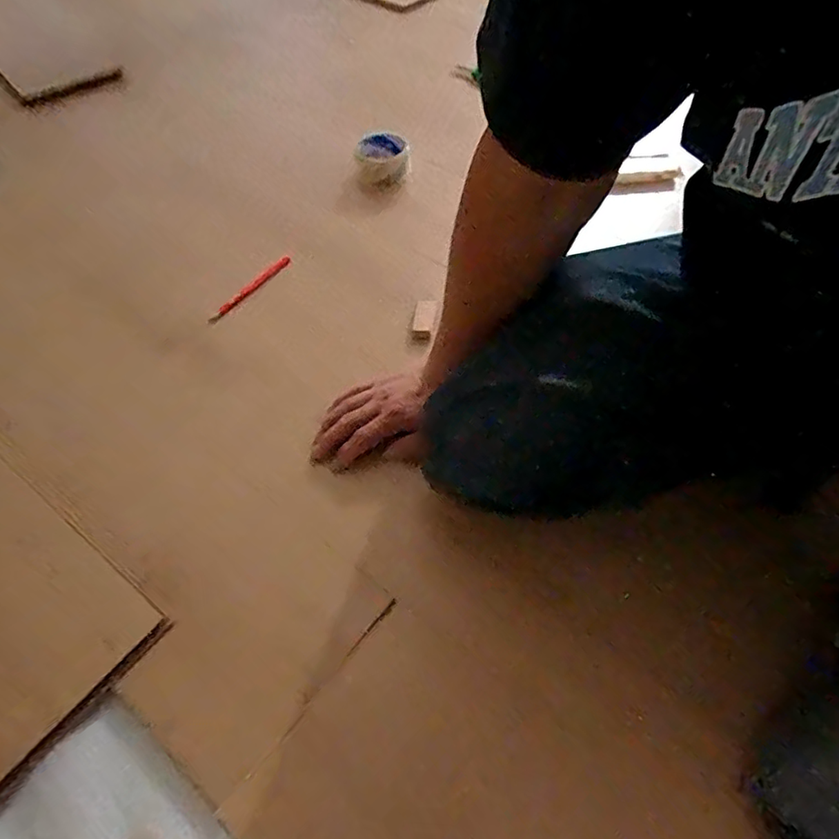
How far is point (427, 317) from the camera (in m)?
0.686
